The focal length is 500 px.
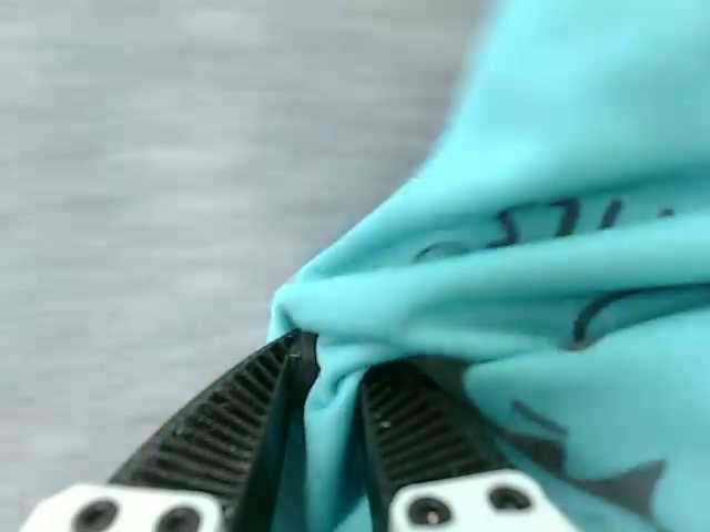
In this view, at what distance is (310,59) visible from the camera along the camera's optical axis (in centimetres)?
10.3

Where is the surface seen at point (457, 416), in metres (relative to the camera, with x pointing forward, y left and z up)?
(0.097, -0.022, -0.030)

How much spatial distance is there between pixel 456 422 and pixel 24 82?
0.110 m

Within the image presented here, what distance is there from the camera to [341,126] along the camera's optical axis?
10.7cm

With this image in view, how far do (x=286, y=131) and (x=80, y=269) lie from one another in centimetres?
5.8

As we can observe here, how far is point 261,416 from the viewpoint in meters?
0.098

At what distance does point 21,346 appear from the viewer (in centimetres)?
12.4

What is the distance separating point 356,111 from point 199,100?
3.3 cm

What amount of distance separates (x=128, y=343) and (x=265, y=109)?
66mm

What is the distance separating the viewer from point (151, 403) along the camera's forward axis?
13.0 cm

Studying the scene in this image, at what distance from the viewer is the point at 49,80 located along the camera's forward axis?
10.4cm

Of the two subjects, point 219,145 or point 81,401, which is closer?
point 219,145

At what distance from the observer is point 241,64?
0.103 metres

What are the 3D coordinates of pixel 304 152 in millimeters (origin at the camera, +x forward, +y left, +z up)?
(109, 8, 24)

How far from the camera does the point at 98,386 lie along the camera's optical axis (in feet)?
0.420
